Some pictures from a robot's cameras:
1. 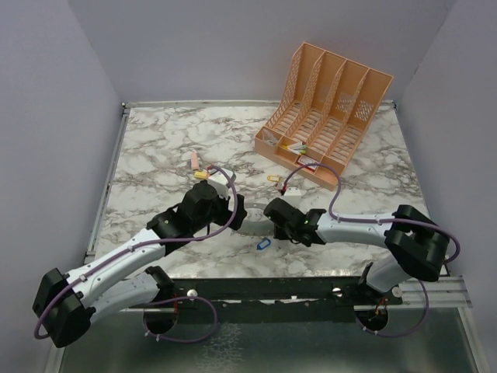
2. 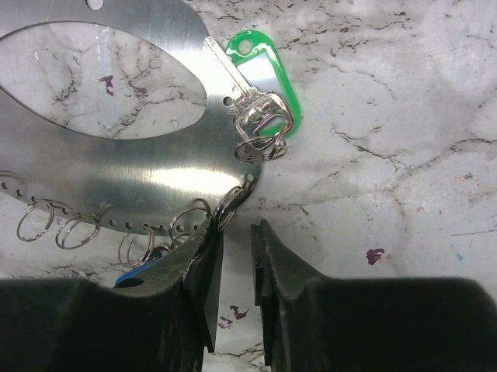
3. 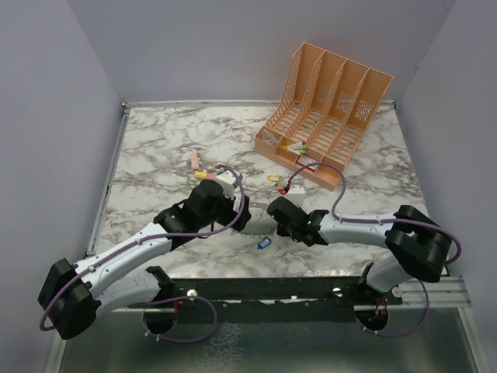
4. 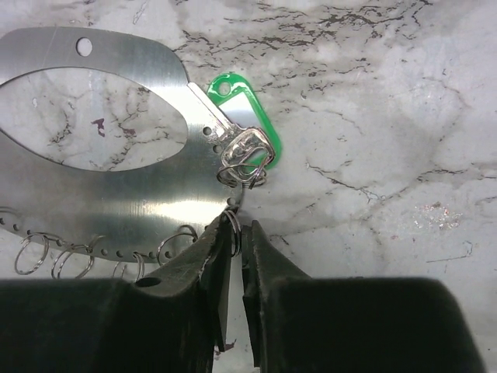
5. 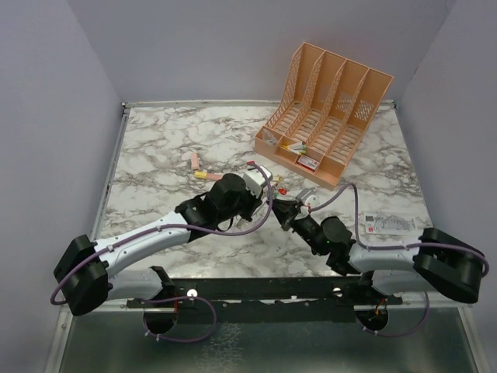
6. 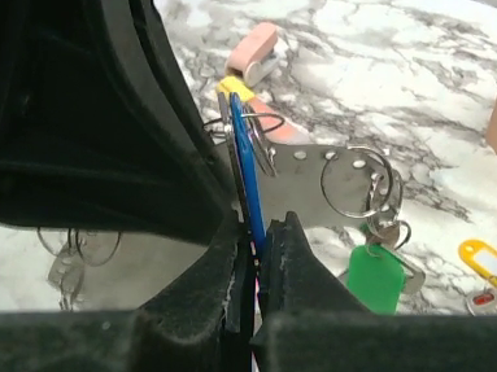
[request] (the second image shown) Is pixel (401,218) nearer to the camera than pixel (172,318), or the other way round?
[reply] Pixel (172,318)
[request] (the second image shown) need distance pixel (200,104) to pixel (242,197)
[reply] 4.8cm
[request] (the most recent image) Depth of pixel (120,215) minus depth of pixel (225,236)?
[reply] 4.5cm
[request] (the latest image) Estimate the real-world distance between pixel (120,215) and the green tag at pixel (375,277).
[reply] 9.2cm
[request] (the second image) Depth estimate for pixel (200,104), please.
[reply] 14.0cm
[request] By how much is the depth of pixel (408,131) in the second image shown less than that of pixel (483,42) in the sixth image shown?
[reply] 39.7cm
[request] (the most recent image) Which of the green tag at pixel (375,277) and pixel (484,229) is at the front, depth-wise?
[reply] The green tag at pixel (375,277)
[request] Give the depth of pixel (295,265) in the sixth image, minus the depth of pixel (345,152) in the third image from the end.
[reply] -3.9cm
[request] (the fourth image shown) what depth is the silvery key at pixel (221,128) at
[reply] 14.6cm
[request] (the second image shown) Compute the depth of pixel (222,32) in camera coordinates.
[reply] 12.9cm
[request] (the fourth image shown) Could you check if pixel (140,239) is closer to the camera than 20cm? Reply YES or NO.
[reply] YES
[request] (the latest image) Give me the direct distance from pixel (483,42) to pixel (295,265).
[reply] 52.0cm
